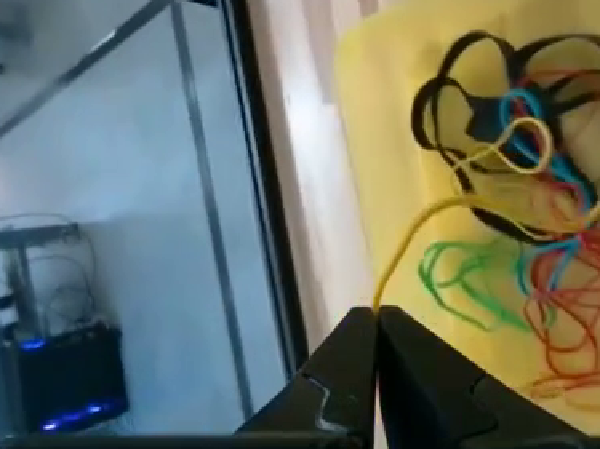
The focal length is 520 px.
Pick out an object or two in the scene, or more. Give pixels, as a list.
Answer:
- yellow rubber band [463,205]

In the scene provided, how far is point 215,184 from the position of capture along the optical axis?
2.08 m

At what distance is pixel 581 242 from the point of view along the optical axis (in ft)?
0.95

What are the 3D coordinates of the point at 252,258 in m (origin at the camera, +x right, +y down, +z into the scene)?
(-0.176, 0.128, 1.964)

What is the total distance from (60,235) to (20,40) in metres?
1.23

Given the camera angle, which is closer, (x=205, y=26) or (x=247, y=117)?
(x=247, y=117)

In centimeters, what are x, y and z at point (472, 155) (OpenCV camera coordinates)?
(11.2, -4.4, 32.9)

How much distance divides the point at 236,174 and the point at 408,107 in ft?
5.39

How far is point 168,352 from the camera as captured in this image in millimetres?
2479

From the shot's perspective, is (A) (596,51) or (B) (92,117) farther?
(B) (92,117)

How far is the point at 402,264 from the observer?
38.6cm

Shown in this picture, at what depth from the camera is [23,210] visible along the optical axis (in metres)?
3.63

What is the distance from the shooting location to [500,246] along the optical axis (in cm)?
32.7

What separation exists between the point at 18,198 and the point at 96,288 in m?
1.18

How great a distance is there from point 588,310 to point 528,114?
0.12 metres

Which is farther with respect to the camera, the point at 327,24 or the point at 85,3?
the point at 85,3

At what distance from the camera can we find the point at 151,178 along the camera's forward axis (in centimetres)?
241.5

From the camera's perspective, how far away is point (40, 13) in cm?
305.7
